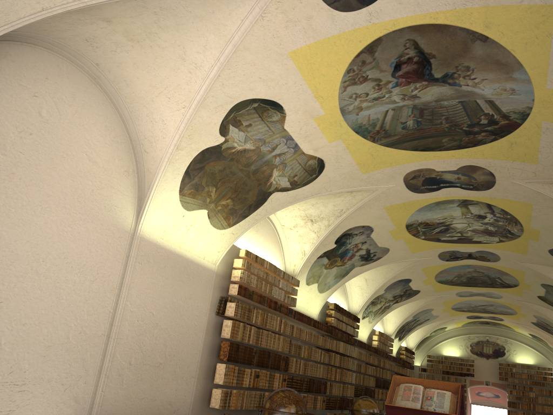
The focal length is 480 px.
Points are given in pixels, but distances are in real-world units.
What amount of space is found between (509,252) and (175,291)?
531 inches

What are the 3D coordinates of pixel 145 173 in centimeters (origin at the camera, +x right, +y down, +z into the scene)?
(-276, -91, 1010)

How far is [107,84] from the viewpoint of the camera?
927cm

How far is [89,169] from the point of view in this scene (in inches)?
354

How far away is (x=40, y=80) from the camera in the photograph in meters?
8.07

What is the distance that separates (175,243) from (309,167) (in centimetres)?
389

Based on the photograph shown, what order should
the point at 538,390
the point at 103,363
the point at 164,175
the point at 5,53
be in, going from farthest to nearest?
the point at 538,390
the point at 164,175
the point at 103,363
the point at 5,53

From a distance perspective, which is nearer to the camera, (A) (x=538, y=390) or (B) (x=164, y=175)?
(B) (x=164, y=175)

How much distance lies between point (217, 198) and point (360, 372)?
50.9 ft

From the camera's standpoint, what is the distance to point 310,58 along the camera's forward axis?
8.90 metres

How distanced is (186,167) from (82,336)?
393 centimetres

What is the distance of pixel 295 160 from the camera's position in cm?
1185

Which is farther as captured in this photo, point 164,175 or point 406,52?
point 164,175

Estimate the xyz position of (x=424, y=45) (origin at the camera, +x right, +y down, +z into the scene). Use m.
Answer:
(2.61, -3.04, 8.47)

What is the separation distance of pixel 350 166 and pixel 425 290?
1513cm

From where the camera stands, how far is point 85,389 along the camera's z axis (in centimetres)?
881

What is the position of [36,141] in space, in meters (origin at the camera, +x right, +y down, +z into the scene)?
(-4.00, -1.26, 7.97)

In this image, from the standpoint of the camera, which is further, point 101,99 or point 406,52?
point 101,99

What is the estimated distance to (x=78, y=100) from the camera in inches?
345

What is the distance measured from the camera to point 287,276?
50.5 ft

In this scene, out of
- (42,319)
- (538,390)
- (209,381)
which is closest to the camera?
(42,319)

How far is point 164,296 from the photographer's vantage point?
1075 cm

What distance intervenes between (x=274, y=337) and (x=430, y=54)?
9.25 metres
